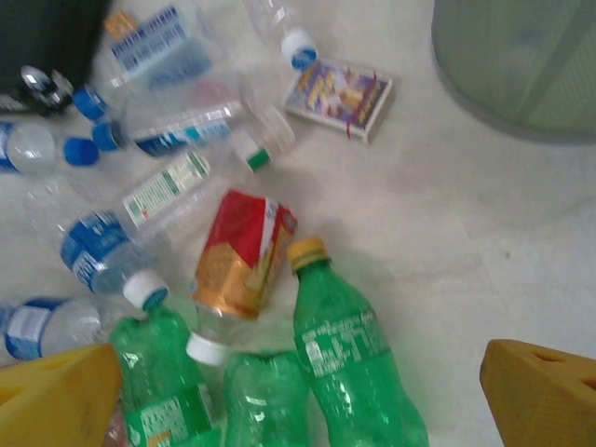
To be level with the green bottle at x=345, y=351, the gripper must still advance 101 millimetres.
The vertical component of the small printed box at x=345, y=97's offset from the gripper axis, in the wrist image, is 30 millimetres up.
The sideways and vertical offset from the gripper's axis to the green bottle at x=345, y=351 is 30 millimetres to the right and 99 millimetres down.
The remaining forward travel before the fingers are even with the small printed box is 277 millimetres.
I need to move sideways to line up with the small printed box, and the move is 43 millimetres to the right.
